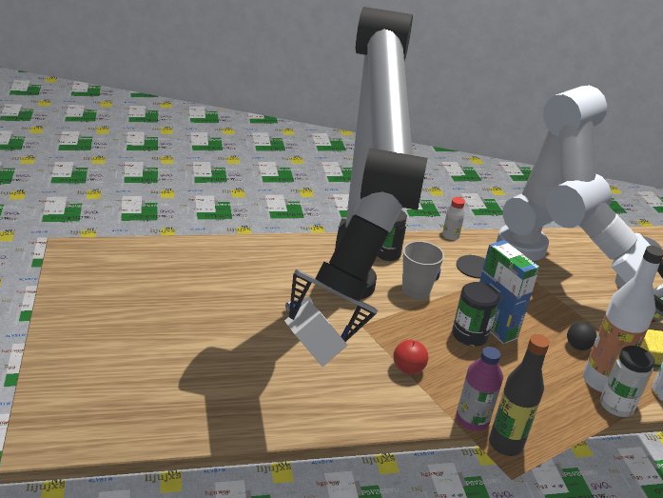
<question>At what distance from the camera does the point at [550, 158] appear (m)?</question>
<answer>About 1.64 m.</answer>
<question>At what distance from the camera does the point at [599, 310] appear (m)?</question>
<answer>About 1.65 m.</answer>
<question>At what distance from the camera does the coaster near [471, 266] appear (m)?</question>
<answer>About 1.74 m.</answer>
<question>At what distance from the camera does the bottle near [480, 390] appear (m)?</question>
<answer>About 1.28 m.</answer>
